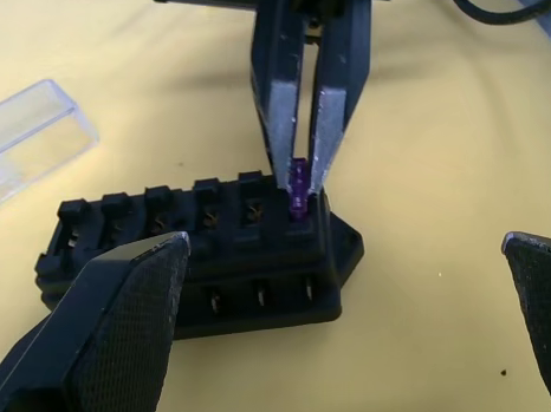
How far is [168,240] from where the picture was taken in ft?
0.315

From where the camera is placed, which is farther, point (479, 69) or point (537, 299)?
point (479, 69)

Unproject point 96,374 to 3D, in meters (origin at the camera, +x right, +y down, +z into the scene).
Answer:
(-0.024, 0.022, 0.062)

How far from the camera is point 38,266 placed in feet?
0.500

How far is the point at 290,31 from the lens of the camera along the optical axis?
144 millimetres

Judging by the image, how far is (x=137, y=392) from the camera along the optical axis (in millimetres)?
75

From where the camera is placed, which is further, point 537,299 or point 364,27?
point 364,27

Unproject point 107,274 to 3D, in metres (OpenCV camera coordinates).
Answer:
(-0.026, 0.011, 0.073)

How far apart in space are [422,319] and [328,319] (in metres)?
0.029

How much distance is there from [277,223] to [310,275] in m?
0.018

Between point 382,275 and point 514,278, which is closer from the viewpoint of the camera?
point 514,278

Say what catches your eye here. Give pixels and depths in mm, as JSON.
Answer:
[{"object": "purple fuse", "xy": [299, 187], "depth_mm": 136}]

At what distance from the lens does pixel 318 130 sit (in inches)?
5.30

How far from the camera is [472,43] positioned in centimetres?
22.9

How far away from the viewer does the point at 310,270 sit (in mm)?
136

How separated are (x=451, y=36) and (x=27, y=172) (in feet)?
0.716

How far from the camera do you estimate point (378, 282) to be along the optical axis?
15.1 cm

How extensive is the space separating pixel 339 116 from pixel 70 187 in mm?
134
